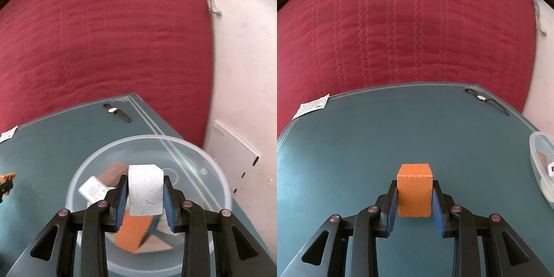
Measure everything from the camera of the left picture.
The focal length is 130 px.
Q1. Quick check: how far is the point at (125,191) from the white block seen at (145,190) (cm)? Number only.
A1. 1.7

Q2. Quick check: how far is the point at (39,199) from the orange block seen at (133,234) (cm)? Number only.
A2. 19.0

Q3. Quick check: how far is the point at (218,207) from the brown block seen at (113,172) (cm)? Number only.
A3. 16.5

Q4. Quick check: how far is the point at (133,184) from the point at (176,68) (cm)? Number only.
A4. 63.8

